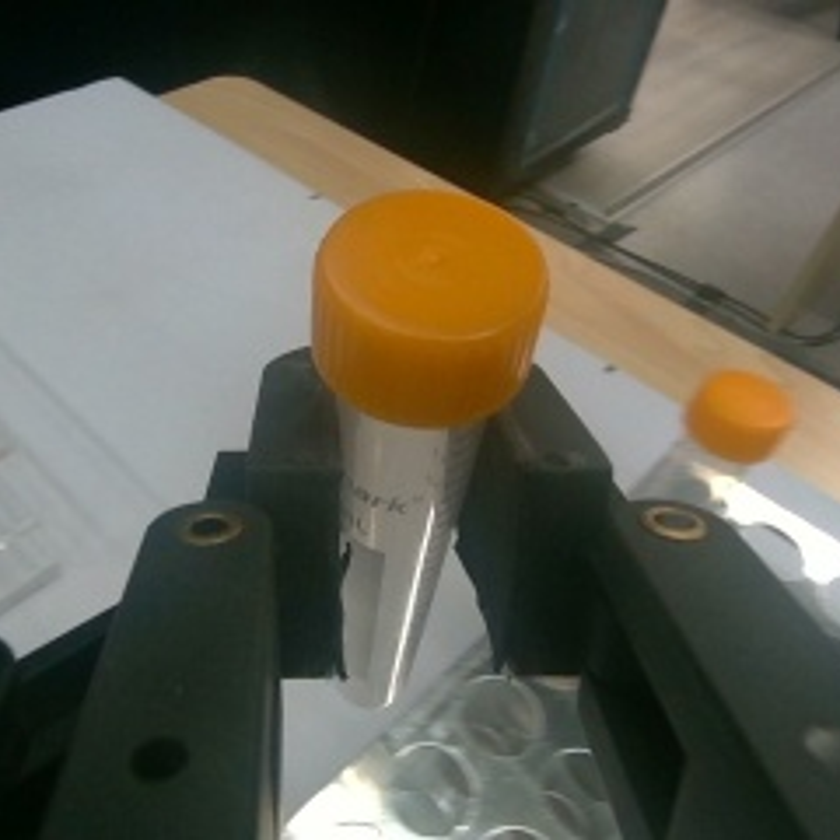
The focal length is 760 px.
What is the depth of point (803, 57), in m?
2.648
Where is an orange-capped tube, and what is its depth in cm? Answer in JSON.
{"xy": [428, 271], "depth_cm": 6.1}
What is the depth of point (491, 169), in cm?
156.1
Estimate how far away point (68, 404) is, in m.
0.326
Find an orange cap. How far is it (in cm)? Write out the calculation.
Position in the image: (743, 414)
Edges: (700, 389), (778, 441)
Apparent span = √((778 - 700)² + (441 - 389)²) = 94 px
True span ≈ 2.0 cm
Depth = focal length · true span / apparent span = 760 · 2.0 / 94 = 16.2 cm
